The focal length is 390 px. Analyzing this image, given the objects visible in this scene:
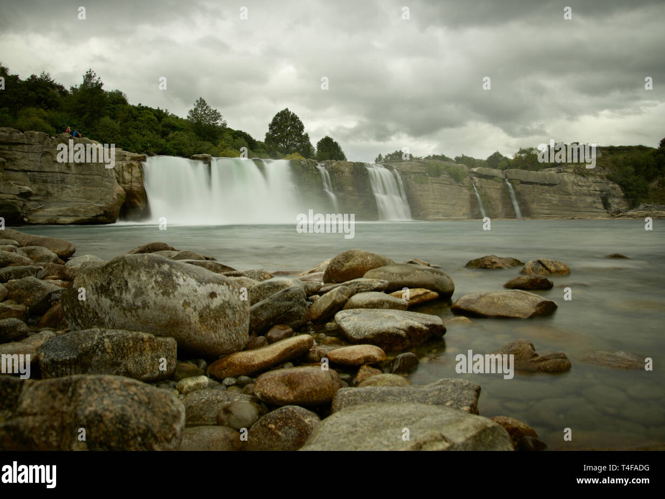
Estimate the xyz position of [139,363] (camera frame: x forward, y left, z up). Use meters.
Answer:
(3.62, 1.82, -1.07)

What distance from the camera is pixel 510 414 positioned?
3565 millimetres

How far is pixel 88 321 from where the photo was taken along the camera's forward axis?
13.1 ft

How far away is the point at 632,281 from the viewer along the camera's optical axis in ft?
32.9

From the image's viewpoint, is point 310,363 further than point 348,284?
No

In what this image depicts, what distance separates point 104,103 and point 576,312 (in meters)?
77.3

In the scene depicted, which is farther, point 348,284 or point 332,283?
point 332,283

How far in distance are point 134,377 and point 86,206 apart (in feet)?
120

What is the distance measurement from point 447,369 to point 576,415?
1.35 meters

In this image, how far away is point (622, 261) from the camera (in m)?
13.9

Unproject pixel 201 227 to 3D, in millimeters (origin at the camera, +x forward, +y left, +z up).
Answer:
(35720, 12207, 2075)

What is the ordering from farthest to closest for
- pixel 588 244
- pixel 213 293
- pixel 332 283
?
pixel 588 244 → pixel 332 283 → pixel 213 293

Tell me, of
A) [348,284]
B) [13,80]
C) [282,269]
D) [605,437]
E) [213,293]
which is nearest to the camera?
[605,437]

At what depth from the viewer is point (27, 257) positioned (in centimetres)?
963

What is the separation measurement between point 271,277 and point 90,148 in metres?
34.9

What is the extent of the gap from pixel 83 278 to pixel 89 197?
36111mm

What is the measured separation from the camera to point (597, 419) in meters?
3.48

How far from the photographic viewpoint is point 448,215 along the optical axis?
71.7 m

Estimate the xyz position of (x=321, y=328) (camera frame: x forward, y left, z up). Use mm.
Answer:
(6010, 165, -1220)

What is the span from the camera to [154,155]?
40196mm

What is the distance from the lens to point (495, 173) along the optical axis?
79.8m

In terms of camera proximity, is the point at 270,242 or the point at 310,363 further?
the point at 270,242

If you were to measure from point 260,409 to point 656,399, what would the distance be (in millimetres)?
3800
